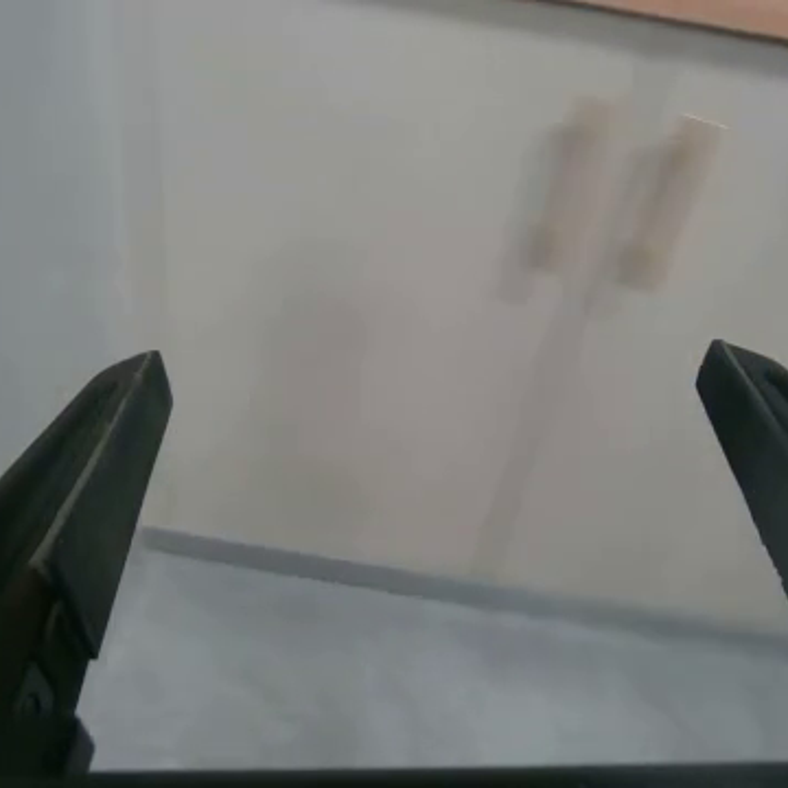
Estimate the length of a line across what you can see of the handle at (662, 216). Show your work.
Physical span ≈ 14.0 cm
Edges: (636, 285), (701, 118)
Span in the image = √((701 - 636)² + (285 - 118)²) = 179 px
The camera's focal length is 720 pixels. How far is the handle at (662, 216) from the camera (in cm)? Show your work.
Depth = focal length · physical span / span in the image = 720 · 14.0 / 179 = 56.3 cm
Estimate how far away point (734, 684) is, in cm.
92.9
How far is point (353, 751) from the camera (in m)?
0.80
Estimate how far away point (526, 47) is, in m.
0.51
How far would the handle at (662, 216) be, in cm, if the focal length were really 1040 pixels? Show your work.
Depth = focal length · physical span / span in the image = 1040 · 14.0 / 179 = 81.3 cm
